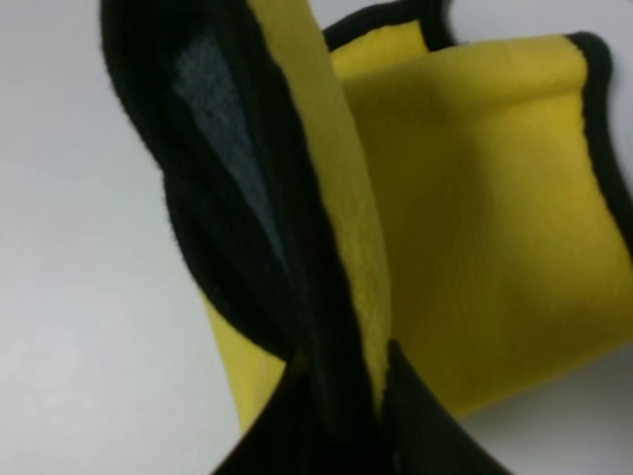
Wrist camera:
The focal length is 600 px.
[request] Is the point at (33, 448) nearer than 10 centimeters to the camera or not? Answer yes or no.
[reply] No
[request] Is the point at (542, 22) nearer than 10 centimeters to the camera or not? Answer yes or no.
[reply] No
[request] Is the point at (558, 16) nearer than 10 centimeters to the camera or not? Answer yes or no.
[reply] No
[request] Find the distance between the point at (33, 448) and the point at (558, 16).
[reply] 25.9 centimeters
